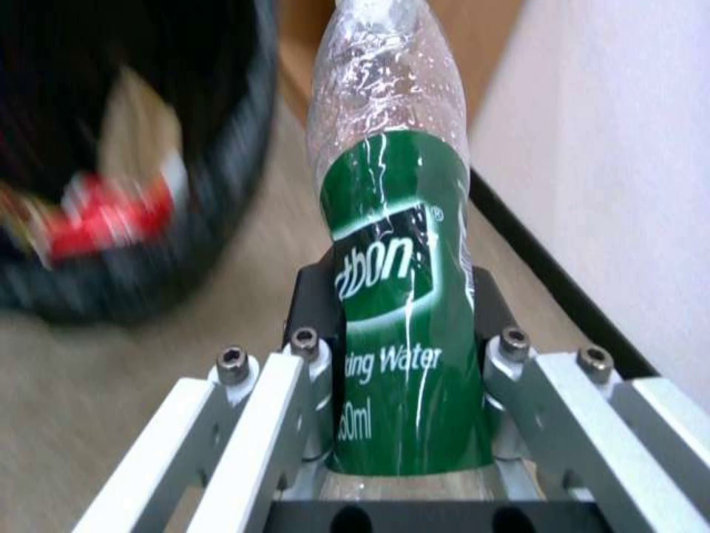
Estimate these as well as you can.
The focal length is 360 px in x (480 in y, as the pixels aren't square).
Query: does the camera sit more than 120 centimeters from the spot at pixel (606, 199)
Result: No
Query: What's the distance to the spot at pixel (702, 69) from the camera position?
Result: Approximately 51.1 centimeters
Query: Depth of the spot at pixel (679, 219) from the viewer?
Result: Approximately 56.4 centimeters
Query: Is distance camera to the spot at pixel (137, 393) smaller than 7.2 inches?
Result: No
